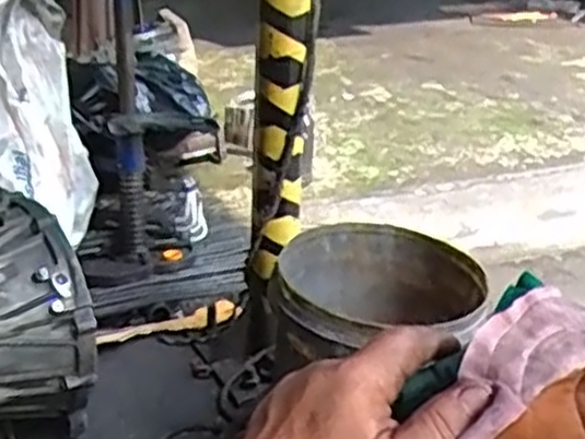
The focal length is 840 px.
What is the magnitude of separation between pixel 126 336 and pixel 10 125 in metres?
0.471

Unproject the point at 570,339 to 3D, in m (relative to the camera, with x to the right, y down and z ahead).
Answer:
(0.132, 0.057, 0.410)

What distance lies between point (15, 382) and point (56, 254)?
0.664ft

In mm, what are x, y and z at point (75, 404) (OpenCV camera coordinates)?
(-349, 299, 1336)

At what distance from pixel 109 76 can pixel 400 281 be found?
84.6cm

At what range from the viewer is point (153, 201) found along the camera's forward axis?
1.928m

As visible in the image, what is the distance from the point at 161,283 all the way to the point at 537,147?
1526 millimetres

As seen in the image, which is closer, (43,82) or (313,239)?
(313,239)

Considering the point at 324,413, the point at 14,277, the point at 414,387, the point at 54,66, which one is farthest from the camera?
the point at 54,66

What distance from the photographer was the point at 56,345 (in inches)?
47.98

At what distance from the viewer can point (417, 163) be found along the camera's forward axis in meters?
2.582

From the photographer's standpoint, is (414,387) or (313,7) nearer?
(414,387)

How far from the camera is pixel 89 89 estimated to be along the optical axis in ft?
5.849

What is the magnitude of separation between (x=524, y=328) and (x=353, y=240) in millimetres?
891

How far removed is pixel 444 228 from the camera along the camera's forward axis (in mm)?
2412

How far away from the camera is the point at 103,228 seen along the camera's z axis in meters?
1.873

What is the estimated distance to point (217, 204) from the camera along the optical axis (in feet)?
7.310

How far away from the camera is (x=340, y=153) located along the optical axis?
267.3cm

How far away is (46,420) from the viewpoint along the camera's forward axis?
1.363 m

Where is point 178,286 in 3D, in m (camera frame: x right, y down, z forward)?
(-0.243, 0.144, 1.781)

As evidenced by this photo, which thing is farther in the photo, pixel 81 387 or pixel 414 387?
pixel 81 387

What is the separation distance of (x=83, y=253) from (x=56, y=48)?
456 mm

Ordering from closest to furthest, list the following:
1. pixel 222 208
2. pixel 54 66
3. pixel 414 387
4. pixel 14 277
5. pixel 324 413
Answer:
pixel 324 413 < pixel 414 387 < pixel 14 277 < pixel 54 66 < pixel 222 208
